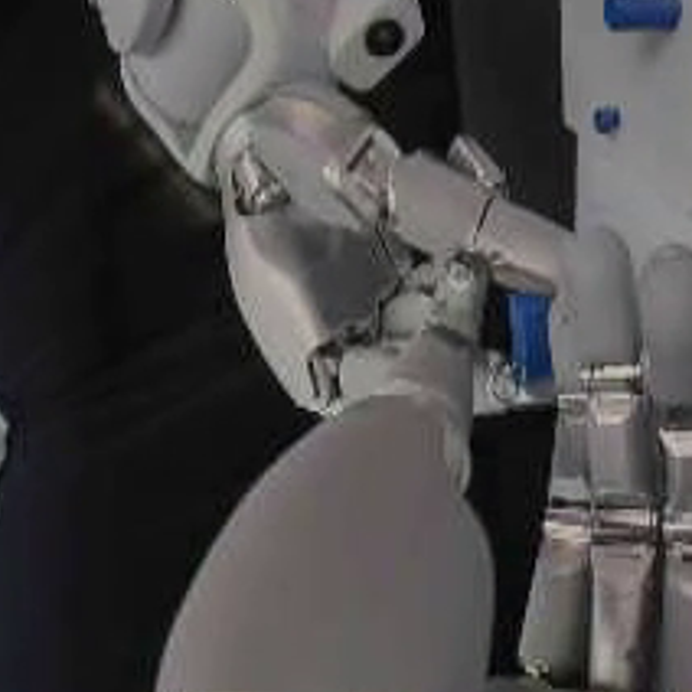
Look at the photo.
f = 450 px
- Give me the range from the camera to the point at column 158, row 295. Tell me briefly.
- 60.0 in, roughly.
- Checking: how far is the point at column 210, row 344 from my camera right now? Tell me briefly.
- 53.3 in or so.
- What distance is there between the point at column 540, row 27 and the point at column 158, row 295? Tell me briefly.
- Estimated: 56.7 in.
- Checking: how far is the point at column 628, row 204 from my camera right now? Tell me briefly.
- Close to 9.7 in.
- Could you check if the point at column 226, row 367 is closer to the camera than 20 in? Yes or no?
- no
